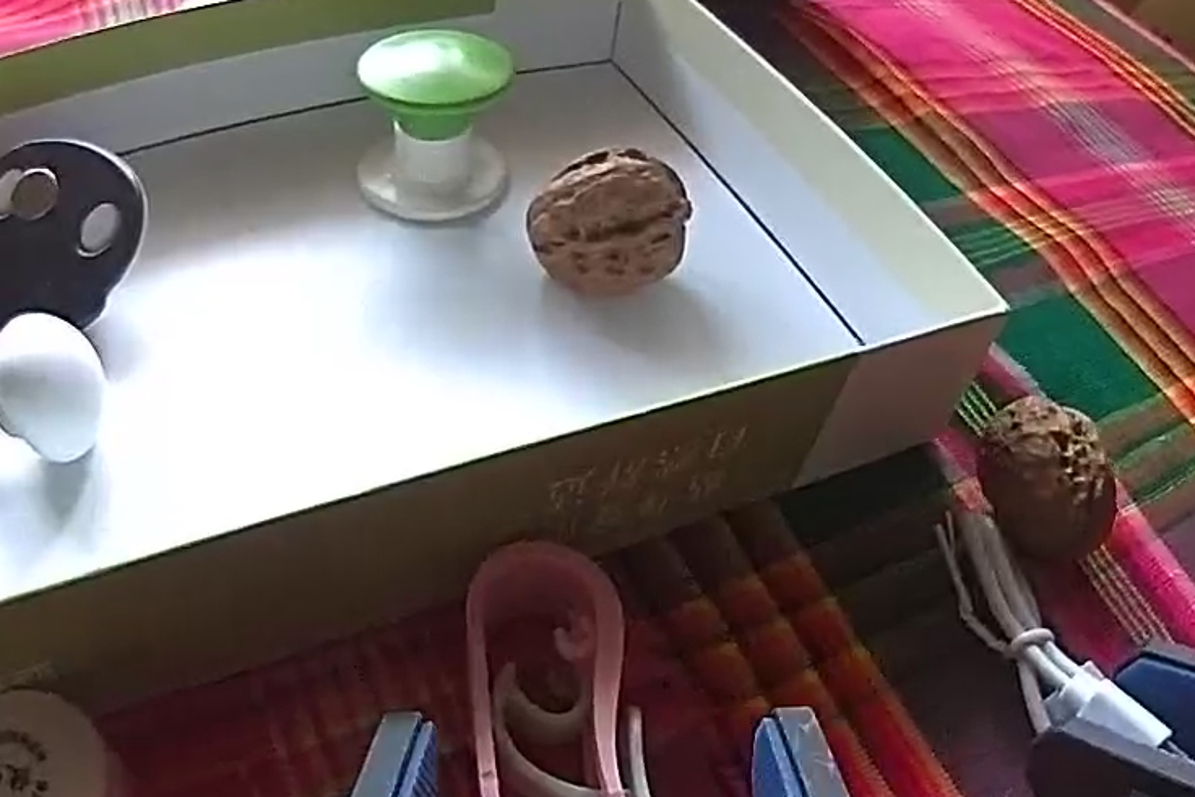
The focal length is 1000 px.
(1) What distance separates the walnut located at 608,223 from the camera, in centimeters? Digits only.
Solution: 18.0
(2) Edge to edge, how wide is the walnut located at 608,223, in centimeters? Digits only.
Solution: 3.2
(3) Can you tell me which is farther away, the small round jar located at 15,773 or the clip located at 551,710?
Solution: clip
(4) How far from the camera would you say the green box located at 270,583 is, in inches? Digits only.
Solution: 4.8
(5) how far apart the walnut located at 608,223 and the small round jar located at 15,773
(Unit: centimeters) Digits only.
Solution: 13.5
